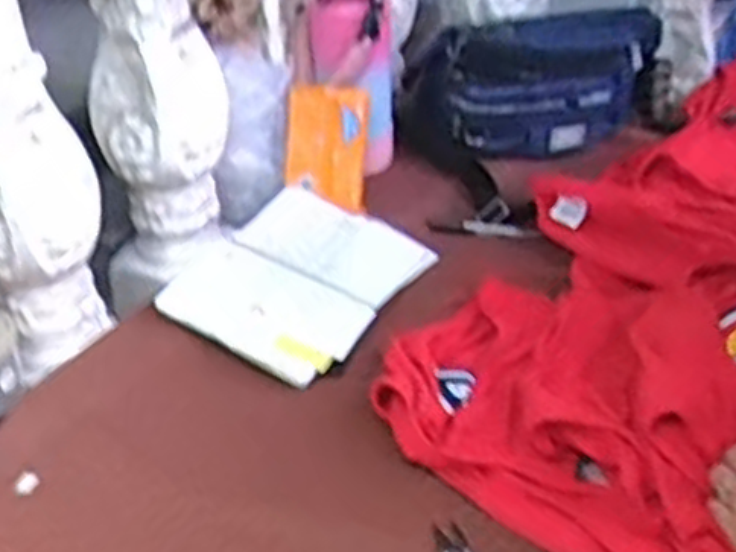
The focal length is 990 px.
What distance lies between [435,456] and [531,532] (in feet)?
0.310

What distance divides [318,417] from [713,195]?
533 mm

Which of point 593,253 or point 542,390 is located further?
point 593,253

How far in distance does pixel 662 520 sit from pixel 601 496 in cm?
4.5

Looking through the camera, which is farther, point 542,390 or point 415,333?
point 415,333

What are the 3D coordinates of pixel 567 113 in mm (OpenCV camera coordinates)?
(222, -181, 1182)

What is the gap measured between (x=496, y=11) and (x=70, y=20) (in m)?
0.563

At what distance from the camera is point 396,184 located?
112.0 cm

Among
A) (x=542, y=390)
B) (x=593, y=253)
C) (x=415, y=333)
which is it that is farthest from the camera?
(x=593, y=253)

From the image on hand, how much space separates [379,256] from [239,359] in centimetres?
20.9

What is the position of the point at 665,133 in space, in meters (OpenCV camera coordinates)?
(0.358, -0.171, 1.288)

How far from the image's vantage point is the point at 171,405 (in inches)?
34.60

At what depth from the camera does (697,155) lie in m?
1.203

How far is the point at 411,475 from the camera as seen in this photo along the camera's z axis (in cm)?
81.6

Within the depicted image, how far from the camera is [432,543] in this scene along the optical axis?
2.460 feet

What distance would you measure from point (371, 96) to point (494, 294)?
0.272 metres

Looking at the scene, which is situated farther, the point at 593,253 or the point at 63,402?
the point at 593,253

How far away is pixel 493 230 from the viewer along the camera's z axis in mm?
1092

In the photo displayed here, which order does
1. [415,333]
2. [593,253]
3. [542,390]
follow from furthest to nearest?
[593,253] > [415,333] > [542,390]

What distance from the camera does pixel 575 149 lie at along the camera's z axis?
1206mm

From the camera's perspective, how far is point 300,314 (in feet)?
3.125

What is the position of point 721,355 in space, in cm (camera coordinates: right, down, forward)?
(28.5, 6.7, 84.8)

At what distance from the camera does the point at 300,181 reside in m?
1.107
